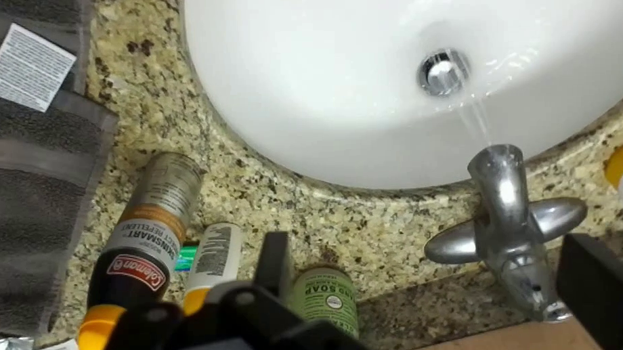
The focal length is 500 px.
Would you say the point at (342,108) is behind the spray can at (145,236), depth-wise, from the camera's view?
yes
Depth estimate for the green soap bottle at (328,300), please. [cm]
48.0cm
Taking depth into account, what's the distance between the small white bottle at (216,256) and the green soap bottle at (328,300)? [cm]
11.7cm
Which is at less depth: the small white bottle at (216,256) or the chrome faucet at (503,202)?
the chrome faucet
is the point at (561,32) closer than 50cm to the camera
yes
